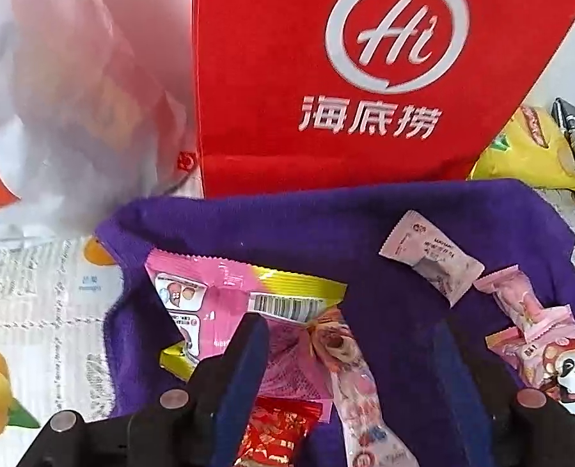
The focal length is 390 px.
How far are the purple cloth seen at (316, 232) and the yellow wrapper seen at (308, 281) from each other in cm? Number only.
9.4
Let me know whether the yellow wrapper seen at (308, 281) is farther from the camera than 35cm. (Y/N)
N
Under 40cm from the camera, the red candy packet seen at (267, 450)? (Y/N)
Y
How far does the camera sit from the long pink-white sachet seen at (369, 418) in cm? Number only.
20.5
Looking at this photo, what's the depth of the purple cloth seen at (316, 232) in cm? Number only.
28.3
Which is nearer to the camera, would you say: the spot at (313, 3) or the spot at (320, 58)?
spot at (313, 3)
